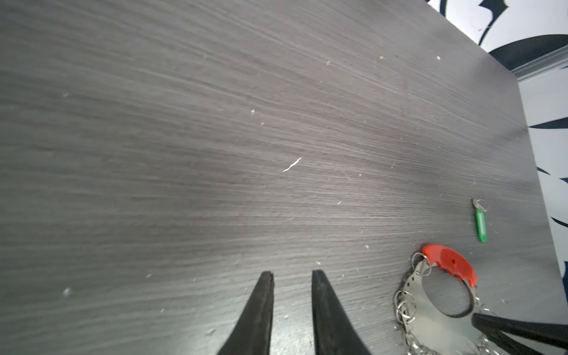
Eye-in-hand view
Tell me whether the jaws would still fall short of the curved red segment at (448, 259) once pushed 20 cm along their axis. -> no
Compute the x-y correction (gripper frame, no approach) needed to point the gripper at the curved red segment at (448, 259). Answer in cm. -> 20.6 cm to the right, 12.5 cm down
